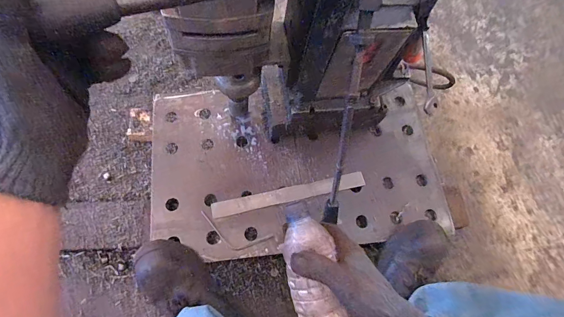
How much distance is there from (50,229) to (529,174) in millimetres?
1025

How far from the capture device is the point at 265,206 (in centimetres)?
64.8

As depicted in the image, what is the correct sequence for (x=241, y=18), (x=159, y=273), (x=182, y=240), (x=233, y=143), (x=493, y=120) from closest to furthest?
(x=241, y=18), (x=159, y=273), (x=182, y=240), (x=233, y=143), (x=493, y=120)

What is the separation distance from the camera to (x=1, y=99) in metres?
0.173

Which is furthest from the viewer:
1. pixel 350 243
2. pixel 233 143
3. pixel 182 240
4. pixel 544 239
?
pixel 544 239

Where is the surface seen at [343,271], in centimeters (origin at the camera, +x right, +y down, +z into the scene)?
(6.9, 12.9, 37.1)

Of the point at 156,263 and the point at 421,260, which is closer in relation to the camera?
the point at 156,263

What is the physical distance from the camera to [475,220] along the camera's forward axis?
2.575 ft

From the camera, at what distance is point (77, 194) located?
70.6 cm

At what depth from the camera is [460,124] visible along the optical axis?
0.879 meters

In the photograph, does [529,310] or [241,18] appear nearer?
[241,18]

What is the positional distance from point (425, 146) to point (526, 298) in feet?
1.199

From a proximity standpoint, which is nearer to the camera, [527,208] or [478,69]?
[527,208]

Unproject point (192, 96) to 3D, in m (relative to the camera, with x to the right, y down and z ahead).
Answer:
(-0.207, -0.144, 0.718)

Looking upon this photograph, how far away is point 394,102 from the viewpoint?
2.465ft

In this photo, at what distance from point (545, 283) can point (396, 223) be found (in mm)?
419

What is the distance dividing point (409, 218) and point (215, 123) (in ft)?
1.507

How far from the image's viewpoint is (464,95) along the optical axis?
2.996 feet

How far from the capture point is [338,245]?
41.1cm

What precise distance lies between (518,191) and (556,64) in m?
0.467

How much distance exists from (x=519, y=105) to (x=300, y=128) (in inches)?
27.17

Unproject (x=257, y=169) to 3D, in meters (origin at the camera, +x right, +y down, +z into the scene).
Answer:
(-0.054, 0.022, 0.673)

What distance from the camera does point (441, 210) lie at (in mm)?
677
